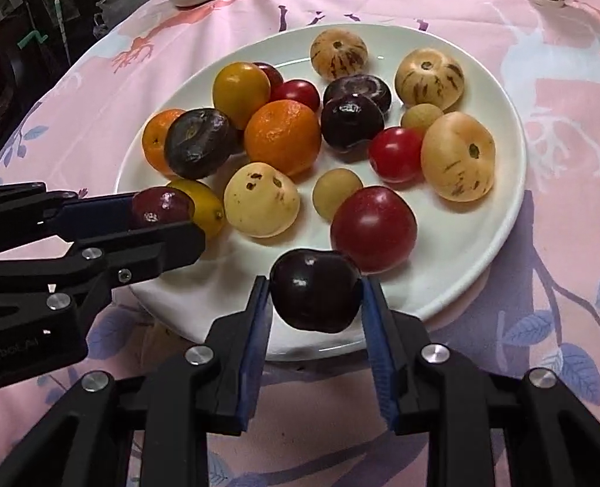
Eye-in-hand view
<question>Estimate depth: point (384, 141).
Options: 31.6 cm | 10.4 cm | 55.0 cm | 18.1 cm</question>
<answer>18.1 cm</answer>
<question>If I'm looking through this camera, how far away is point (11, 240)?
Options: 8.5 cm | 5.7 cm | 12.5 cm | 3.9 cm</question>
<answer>12.5 cm</answer>
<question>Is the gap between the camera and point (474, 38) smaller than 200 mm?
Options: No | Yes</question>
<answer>No</answer>
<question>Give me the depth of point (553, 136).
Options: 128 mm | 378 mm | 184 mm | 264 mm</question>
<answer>184 mm</answer>
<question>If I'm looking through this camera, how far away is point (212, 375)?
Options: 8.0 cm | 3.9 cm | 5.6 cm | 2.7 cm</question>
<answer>8.0 cm</answer>
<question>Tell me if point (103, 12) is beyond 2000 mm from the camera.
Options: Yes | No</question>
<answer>No</answer>
